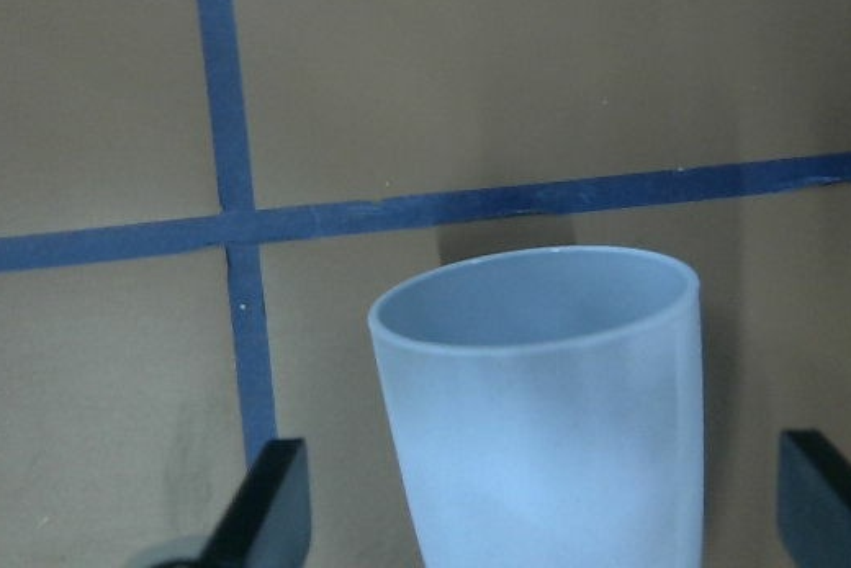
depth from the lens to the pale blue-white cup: 14.9 centimeters.
